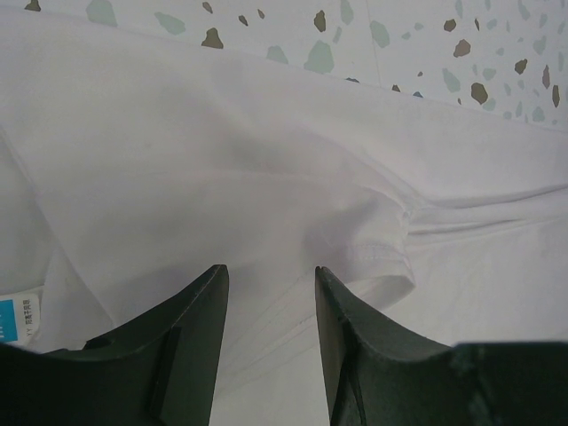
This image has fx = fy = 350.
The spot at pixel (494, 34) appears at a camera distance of 28 cm.
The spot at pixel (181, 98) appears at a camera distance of 18 cm.
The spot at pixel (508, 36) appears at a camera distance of 29 cm.
